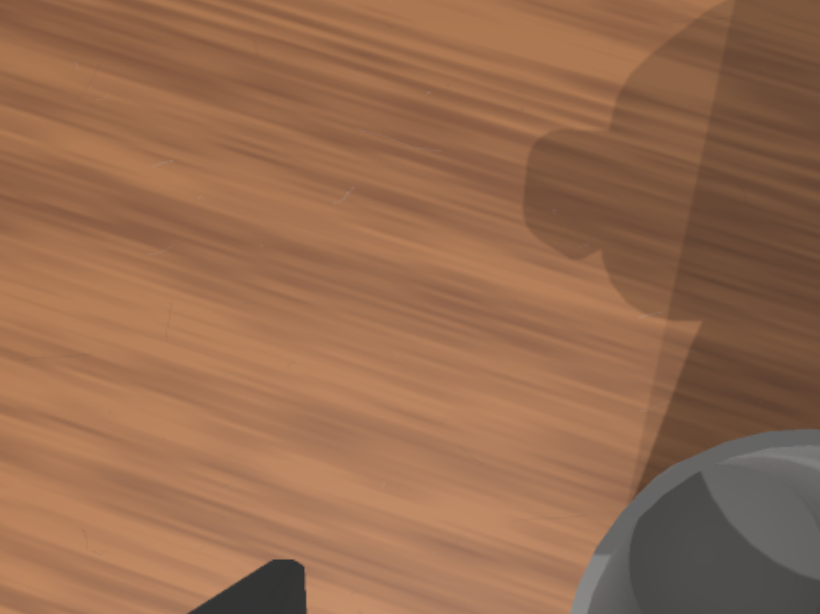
How far away does the cup located at (769, 597) sit from the point where this was shot?
Answer:
0.278 meters
How far away does the spot at (465, 407) sit from the point where this was shot?
Answer:
0.292 meters
What is the lateral distance, with direction, from the gripper tips to the cup located at (769, 597)?
Answer:
0.056 meters to the right
